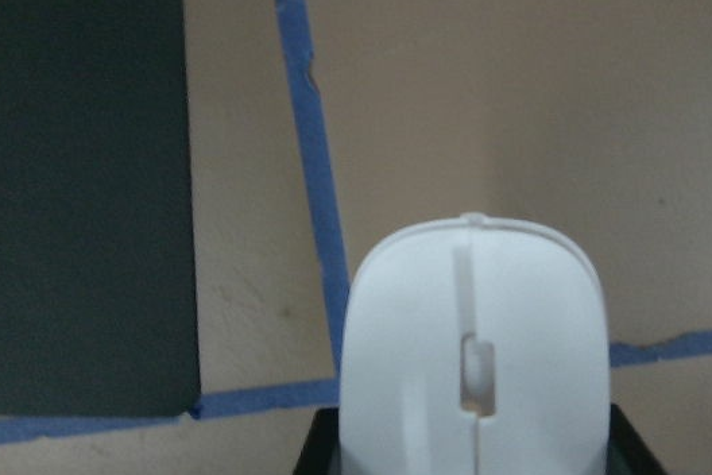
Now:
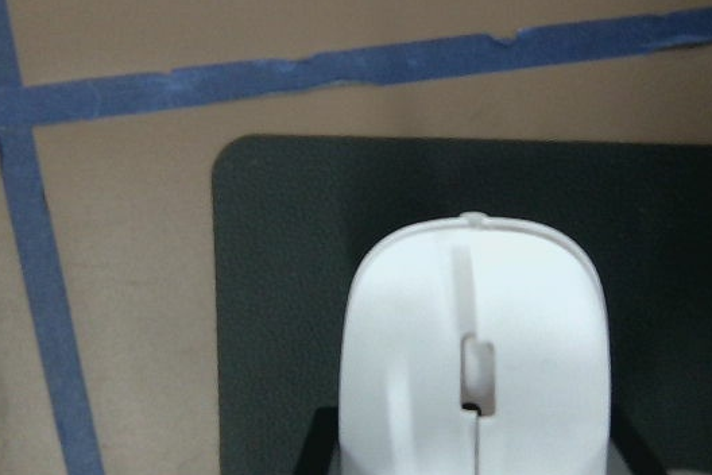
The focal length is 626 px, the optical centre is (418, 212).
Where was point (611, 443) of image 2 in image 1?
on the gripper
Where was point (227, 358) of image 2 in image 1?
out of view
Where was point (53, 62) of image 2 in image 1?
out of view
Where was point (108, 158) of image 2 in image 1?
out of view
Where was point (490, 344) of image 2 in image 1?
moved
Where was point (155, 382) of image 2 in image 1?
out of view
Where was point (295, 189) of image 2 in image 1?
out of view
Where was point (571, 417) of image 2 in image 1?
moved
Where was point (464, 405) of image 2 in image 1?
moved
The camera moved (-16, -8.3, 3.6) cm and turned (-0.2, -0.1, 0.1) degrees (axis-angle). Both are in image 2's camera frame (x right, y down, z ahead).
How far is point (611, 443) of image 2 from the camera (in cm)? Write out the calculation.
Same point in image 1: it moves with the camera, so can't triangulate
Depth by eye ≈ 13.4 cm
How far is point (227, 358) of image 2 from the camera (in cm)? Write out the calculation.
Same point in image 1: out of view, so can't triangulate
Depth by eye ≈ 16.7 cm
